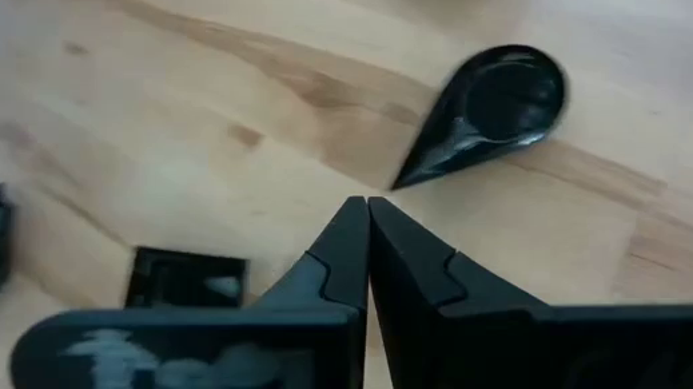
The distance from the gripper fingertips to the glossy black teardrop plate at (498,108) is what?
4.3 in
